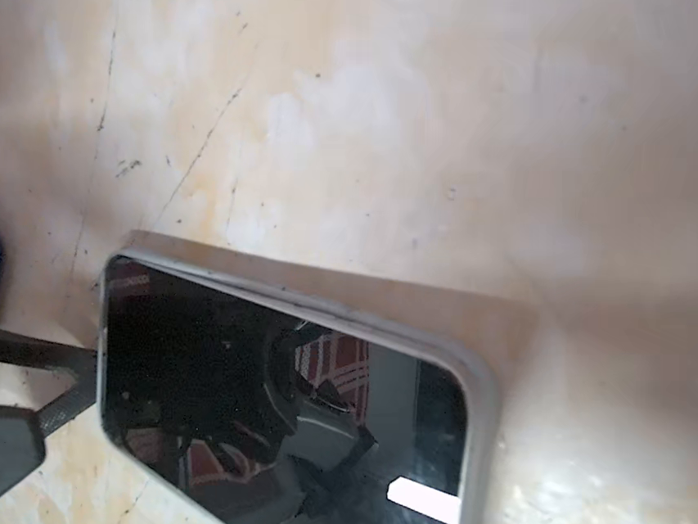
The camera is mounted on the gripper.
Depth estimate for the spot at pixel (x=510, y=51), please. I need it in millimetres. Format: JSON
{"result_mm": 130}
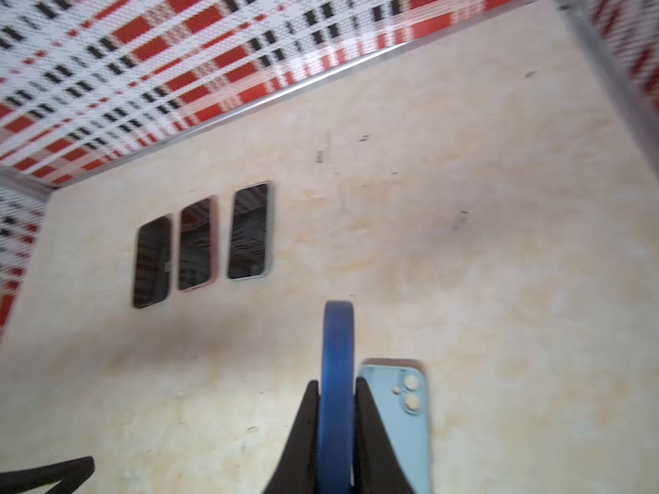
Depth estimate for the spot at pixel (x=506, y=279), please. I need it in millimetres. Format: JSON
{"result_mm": 304}
